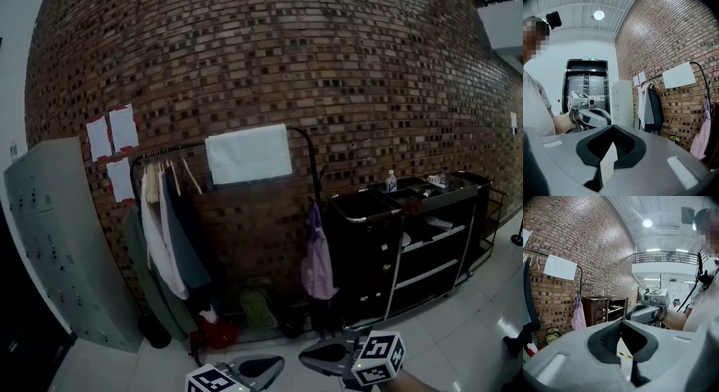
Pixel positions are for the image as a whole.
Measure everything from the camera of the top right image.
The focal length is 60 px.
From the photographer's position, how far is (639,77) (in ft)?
4.921

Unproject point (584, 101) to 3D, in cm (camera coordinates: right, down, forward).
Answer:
(-13.7, 1.3, 19.4)

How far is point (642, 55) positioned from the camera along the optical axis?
1312 millimetres

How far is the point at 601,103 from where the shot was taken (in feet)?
8.213

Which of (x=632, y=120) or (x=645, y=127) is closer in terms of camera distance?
(x=645, y=127)

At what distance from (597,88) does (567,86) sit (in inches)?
54.77

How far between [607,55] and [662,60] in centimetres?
284.0

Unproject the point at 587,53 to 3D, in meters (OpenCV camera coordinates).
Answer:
(-1.607, -2.246, 2.180)

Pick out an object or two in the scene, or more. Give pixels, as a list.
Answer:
- cloth (679, 75)

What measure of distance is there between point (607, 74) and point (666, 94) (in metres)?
2.419

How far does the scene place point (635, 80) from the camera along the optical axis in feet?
5.542

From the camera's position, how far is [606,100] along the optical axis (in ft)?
8.551

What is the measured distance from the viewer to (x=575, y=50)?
190.2cm

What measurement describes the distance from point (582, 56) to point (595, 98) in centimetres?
215.6

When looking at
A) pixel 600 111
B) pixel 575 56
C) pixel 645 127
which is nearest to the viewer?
pixel 600 111

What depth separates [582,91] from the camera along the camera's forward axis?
217.5 centimetres

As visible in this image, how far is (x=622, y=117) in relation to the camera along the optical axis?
1.626 m

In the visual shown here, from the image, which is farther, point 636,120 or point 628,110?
point 628,110
